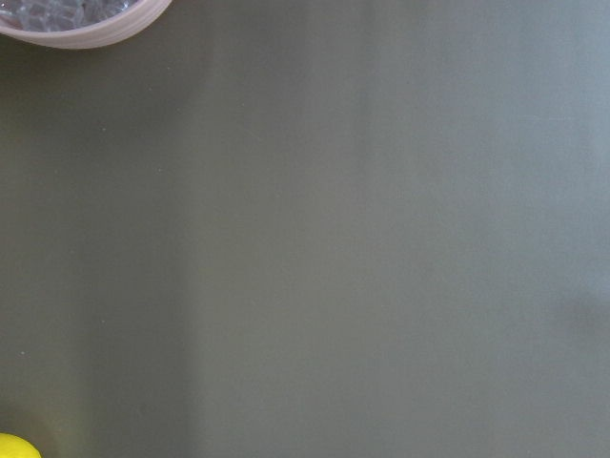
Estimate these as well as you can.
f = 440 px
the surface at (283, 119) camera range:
39.0 cm.
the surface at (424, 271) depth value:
40.4 cm.
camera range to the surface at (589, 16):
41.4 cm.
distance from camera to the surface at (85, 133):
37.6 cm.
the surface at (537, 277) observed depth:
41.3 cm.
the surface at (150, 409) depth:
38.4 cm.
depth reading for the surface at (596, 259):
41.8 cm.
